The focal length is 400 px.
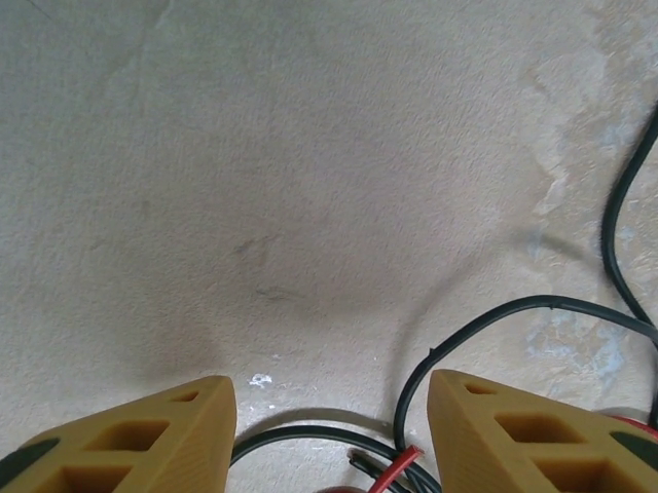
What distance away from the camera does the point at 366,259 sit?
4.33 inches

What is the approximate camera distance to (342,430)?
11.5cm

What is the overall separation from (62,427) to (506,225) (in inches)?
4.60

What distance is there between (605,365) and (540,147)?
0.258 ft

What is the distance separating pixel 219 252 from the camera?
3.98 inches

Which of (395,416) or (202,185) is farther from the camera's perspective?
(395,416)

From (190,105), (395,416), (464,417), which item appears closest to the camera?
(464,417)

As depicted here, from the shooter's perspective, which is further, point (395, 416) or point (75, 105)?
point (395, 416)

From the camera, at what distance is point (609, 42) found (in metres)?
0.116

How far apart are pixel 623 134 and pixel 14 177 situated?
0.545 feet

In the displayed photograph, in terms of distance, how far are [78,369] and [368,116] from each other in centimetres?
9.7

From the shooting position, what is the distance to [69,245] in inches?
3.68

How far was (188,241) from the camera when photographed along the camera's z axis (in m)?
0.099

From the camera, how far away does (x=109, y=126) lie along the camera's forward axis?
0.091 meters

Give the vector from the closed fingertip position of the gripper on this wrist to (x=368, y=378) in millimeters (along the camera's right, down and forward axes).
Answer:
(12, 5, 22)

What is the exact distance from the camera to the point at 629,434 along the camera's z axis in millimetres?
63

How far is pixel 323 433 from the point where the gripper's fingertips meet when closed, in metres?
0.027

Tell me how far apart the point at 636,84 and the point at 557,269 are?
0.199 feet

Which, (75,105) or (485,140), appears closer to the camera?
(75,105)

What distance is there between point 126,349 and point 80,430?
0.034m

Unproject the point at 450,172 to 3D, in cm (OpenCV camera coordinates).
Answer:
(3.5, -2.0, 11.2)

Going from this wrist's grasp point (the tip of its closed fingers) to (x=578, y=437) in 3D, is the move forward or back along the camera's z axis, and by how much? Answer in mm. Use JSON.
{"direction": "back", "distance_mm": 31}

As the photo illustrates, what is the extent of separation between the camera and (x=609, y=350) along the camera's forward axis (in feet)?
0.440

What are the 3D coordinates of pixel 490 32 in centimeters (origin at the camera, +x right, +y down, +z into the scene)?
(4.5, -5.8, 10.8)

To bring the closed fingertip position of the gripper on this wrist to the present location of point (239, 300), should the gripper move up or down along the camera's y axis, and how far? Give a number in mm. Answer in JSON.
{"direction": "up", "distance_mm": 20}

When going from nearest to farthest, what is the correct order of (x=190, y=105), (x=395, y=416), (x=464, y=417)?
(x=464, y=417), (x=190, y=105), (x=395, y=416)

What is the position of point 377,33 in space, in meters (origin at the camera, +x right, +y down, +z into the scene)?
(0.013, -0.054, 0.101)
